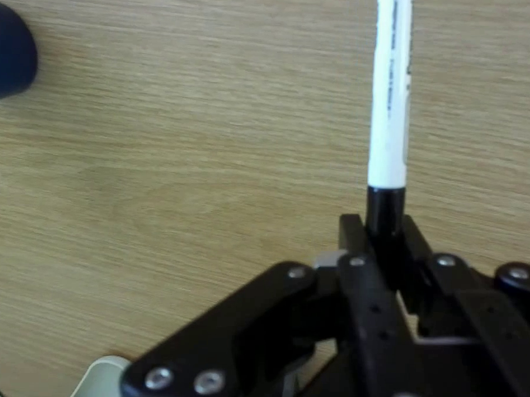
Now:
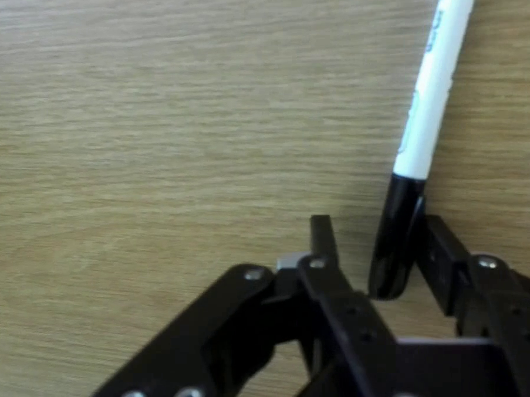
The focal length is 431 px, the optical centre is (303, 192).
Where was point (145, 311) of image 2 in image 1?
[253, 250]
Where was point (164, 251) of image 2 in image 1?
[278, 209]
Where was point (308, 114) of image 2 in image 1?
[415, 129]
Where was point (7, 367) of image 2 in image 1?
[129, 275]
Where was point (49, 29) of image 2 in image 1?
[211, 23]
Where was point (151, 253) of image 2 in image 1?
[267, 209]
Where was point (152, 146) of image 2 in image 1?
[283, 131]
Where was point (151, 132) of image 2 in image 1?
[285, 120]
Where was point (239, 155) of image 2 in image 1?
[354, 149]
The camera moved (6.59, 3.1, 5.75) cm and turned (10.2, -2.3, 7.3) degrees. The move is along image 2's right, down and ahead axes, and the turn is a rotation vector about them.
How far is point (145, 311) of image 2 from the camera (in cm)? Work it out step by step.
In image 1: (253, 250)
Lens distortion: small
With the camera's turn undone = (253, 250) rotated by (-10.2, 2.3, -7.3) degrees = (282, 335)
Shift in x = 282 − 145 = 137 px
Pixels from centre = 282 − 303 = -21 px
Depth = (focal length × move right − pixels from centre × move ahead) ÷ shift = (431 × 6.59 − (-21) × 5.75) ÷ 137 = (2840.29 − (-120.75)) ÷ 137 = 2961.04 ÷ 137 = 21.6 cm
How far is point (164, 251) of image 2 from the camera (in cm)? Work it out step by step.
In image 1: (278, 209)
Lens distortion: small
With the camera's turn undone = (278, 209) rotated by (-10.2, 2.3, -7.3) degrees = (302, 289)
Shift in x = 302 − 164 = 138 px
Pixels from centre = 302 − 303 = -1 px
Depth = (focal length × move right − pixels from centre × move ahead) ÷ shift = (431 × 6.59 − (-1) × 5.75) ÷ 138 = (2840.29 − (-5.75)) ÷ 138 = 2846.04 ÷ 138 = 20.6 cm
